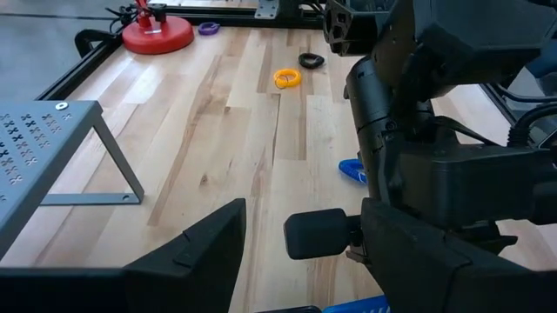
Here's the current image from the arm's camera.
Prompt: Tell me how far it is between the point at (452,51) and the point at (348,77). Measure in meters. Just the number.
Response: 0.09

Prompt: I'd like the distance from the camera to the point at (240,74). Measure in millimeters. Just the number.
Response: 526

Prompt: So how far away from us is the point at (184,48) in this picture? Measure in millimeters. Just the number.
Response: 599

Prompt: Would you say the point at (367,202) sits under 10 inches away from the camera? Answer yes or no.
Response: Yes

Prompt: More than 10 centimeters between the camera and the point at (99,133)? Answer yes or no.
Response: Yes

